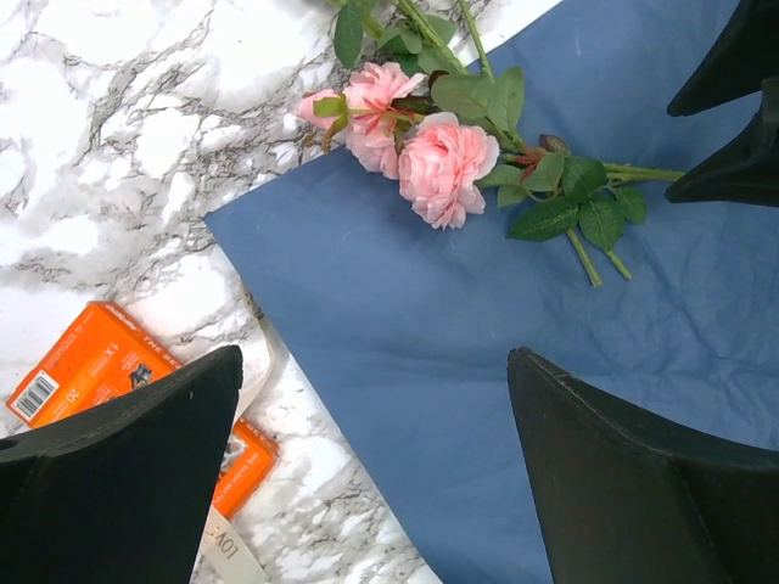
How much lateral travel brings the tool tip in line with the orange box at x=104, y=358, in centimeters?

Centering the tool tip on the orange box at x=104, y=358 calls for a sideways translation of 20.3 centimeters left.

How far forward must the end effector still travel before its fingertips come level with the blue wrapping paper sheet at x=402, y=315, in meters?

The fingertips would come level with the blue wrapping paper sheet at x=402, y=315 after a forward move of 0.142 meters.

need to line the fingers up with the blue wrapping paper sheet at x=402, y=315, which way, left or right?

To line up with the blue wrapping paper sheet at x=402, y=315, the gripper must shift right.

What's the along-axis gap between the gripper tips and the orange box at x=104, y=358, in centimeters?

Along the gripper's pointing direction, the orange box at x=104, y=358 lies ahead of the fingertips by 10.5 centimeters.

